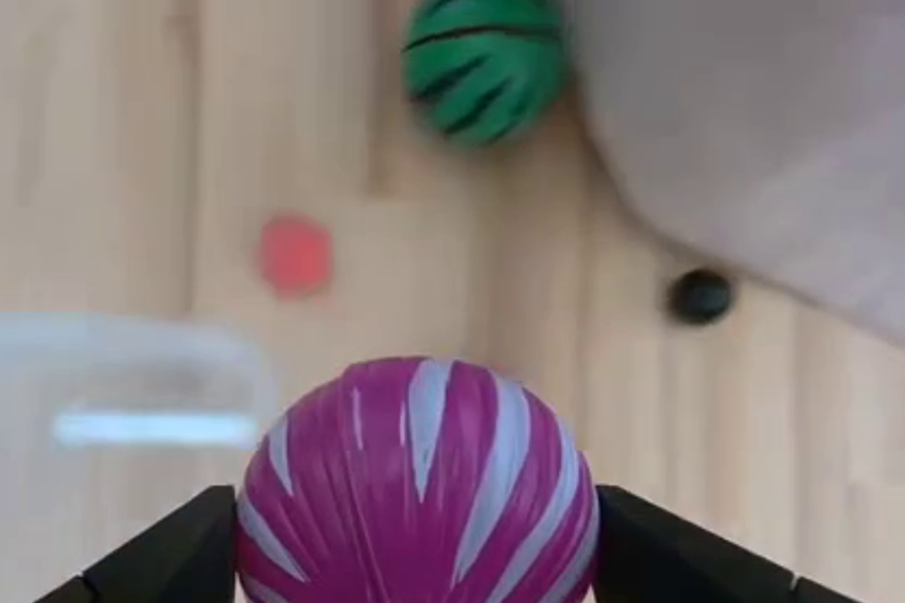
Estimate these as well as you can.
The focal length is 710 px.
If a tool must reach the small dark ball near <701, 290> from the side not facing the magenta striped ball near <416, 551>, is that left or right, from the camera's view?

right

Suppose this photo were printed on window glass so it reads correctly from indoors. Seen from indoors, is the small dark ball near <701, 290> to the left or right of the magenta striped ball near <416, 551>?

right

